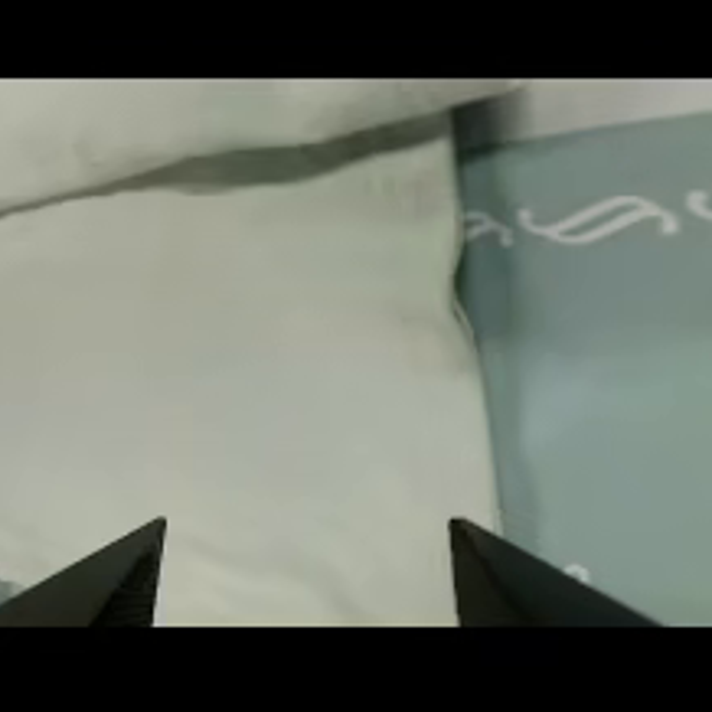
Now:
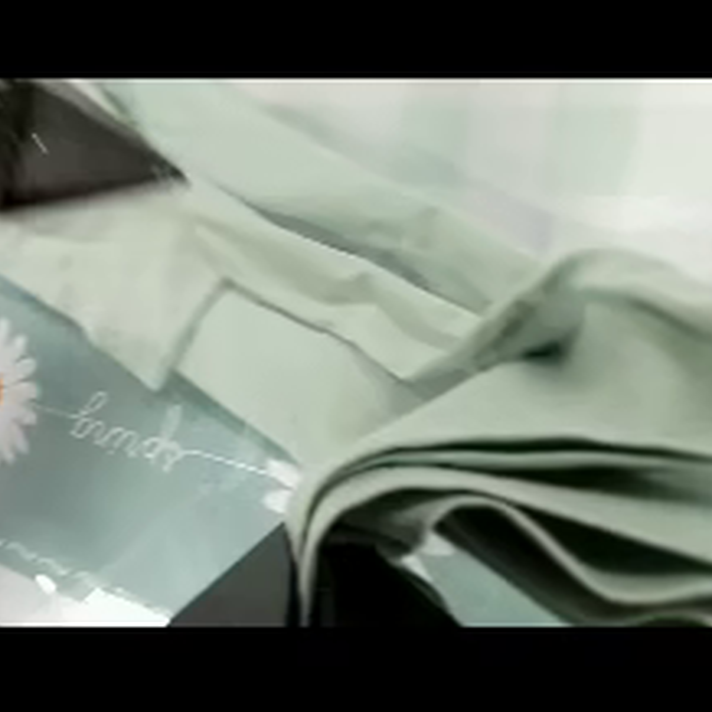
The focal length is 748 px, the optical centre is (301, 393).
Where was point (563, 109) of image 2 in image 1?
out of view
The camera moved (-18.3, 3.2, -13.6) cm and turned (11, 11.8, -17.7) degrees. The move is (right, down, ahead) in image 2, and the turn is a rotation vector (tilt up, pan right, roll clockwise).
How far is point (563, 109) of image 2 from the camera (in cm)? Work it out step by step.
In image 1: out of view, so can't triangulate
Estimated depth ≈ 35.6 cm
